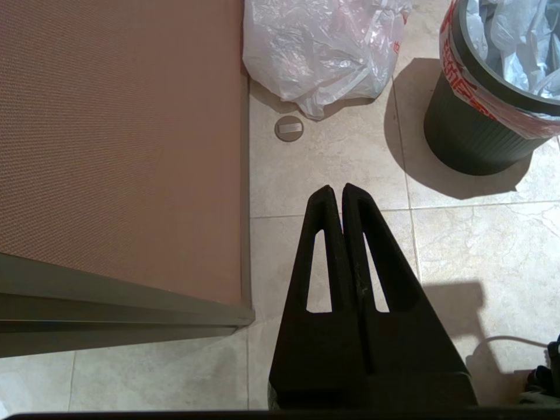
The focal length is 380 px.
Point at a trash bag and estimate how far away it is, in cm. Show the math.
Position in the image: (321, 47)
Edges: (243, 59), (396, 59)
Size in pixels = 396 - 243 = 153 px
True size ≈ 29.1 cm
Distance = focal length × true size / size in pixels = 380 × 29.1 / 153 = 72.3 cm
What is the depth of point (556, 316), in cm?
64.1
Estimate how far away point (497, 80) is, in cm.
45.8
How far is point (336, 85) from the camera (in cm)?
70.7
